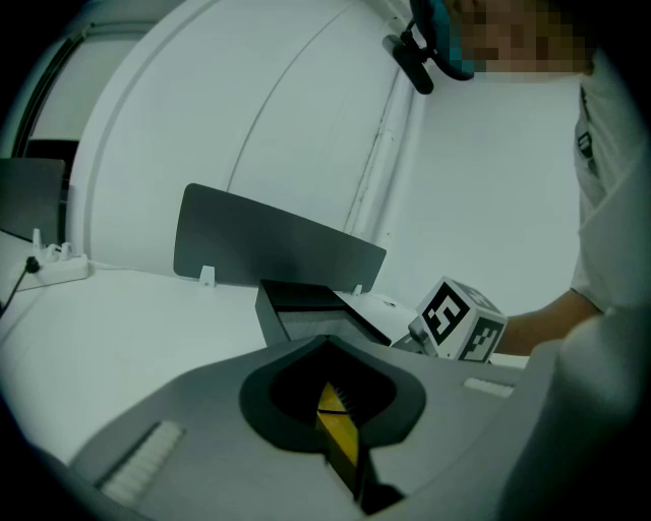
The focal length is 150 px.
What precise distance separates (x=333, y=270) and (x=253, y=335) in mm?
379

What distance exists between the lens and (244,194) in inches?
17.73

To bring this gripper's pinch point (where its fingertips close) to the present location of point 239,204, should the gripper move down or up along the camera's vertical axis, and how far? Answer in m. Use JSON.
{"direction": "up", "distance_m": 0.194}

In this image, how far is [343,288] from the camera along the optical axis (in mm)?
659

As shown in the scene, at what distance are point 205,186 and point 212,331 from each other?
1.045 feet

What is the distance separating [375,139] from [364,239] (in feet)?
1.742

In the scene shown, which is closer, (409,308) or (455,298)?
(455,298)

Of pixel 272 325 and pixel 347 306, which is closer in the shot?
pixel 272 325

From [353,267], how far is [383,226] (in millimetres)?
308

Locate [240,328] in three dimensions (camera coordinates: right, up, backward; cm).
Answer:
(-17.3, -13.9, -27.4)

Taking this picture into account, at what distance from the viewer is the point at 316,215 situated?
24.49 inches

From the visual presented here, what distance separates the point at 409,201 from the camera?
2.724ft

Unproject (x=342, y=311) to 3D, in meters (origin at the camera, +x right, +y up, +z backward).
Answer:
(0.042, -0.132, -0.374)

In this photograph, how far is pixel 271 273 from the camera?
45.9cm

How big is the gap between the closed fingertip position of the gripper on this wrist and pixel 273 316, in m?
0.173

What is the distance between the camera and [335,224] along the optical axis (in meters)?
0.685

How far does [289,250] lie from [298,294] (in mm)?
166

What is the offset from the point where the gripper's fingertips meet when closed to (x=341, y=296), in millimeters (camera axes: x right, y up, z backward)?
(59, -105, -534)

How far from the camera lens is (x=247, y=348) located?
0.234m

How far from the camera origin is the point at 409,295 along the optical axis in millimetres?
789

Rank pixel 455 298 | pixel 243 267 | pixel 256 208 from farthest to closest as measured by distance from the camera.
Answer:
pixel 243 267 → pixel 256 208 → pixel 455 298

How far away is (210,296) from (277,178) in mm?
427

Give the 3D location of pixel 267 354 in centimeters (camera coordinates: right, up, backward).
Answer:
(-3.0, -4.9, -6.8)

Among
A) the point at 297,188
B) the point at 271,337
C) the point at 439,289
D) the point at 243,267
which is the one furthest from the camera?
the point at 297,188

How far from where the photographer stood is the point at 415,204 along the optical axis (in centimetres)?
80.2

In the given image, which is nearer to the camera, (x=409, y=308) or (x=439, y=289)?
(x=439, y=289)

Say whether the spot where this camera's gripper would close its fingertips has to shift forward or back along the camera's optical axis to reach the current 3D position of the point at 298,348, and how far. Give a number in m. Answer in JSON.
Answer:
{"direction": "back", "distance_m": 0.026}
